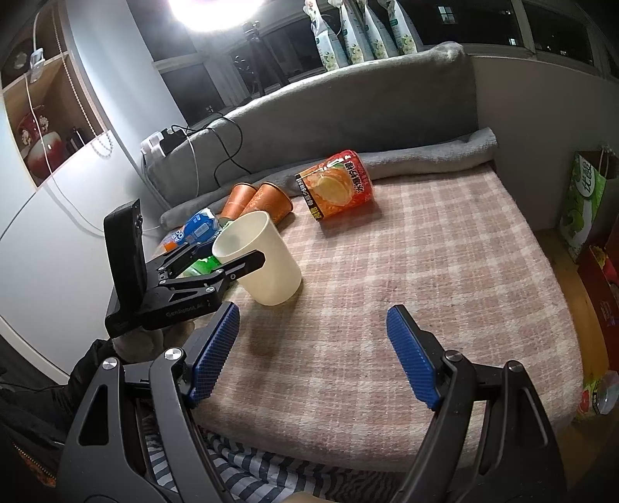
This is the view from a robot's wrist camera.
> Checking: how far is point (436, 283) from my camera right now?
Depth: 22.1 centimetres.
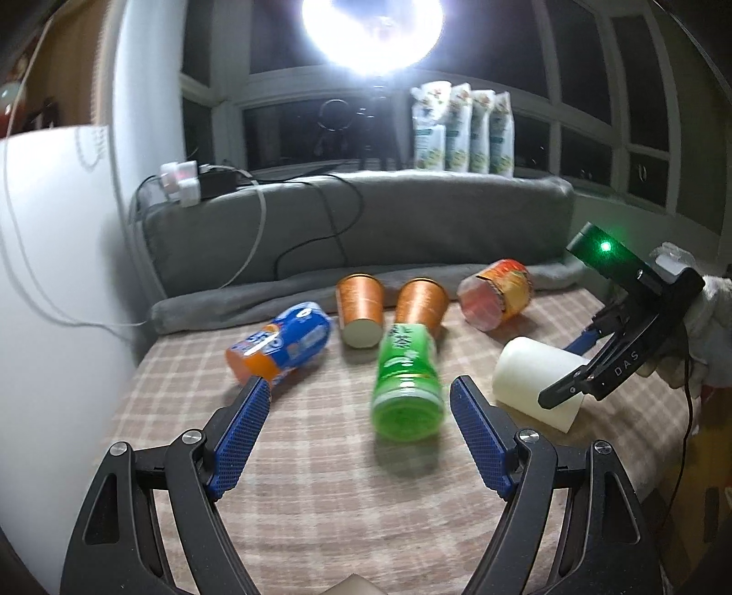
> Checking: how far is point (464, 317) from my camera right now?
Depth: 41.2 centimetres.
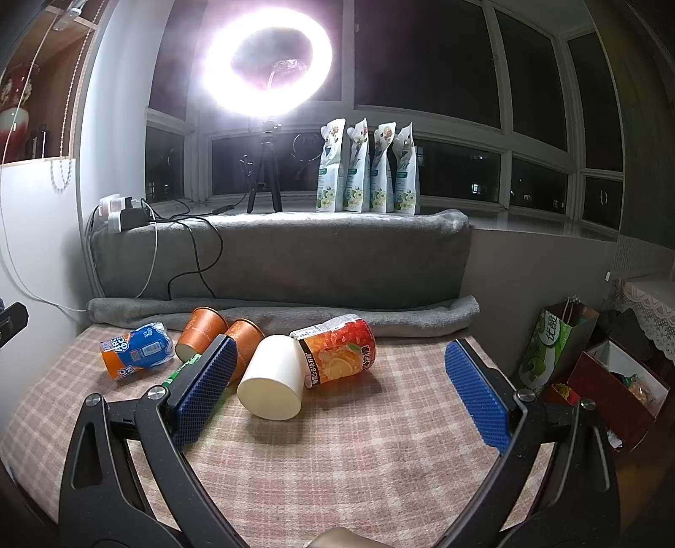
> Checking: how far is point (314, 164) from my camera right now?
Depth: 116.3 centimetres.
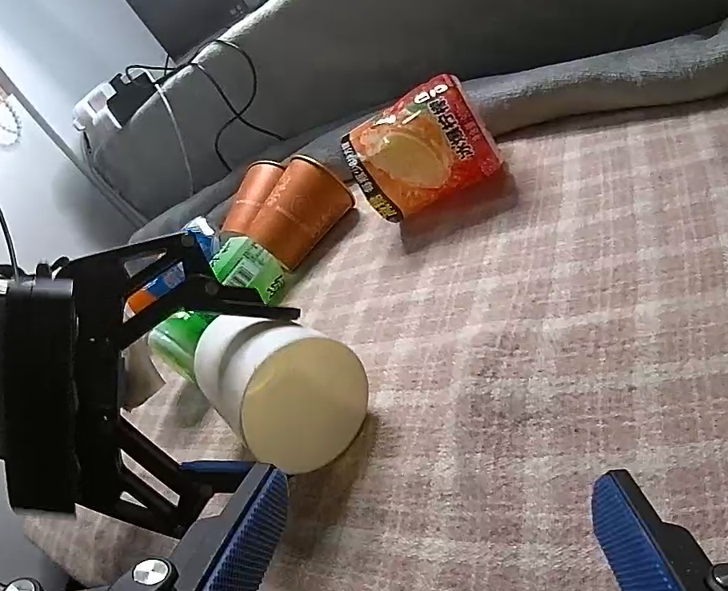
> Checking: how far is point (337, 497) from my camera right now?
Depth: 24.1 centimetres.
